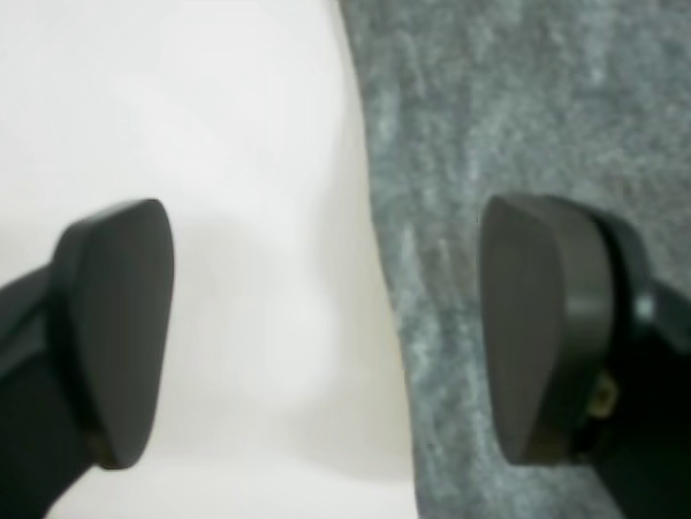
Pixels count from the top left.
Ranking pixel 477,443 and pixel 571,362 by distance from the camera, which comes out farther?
Pixel 477,443.
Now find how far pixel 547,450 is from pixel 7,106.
29.0 centimetres.
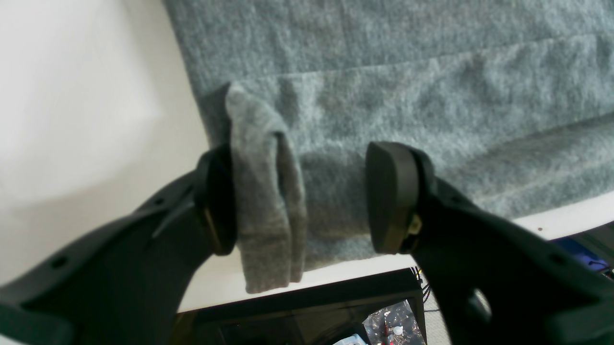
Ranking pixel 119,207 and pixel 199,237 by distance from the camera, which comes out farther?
Pixel 119,207.
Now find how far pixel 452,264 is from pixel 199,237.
7.7 centimetres.
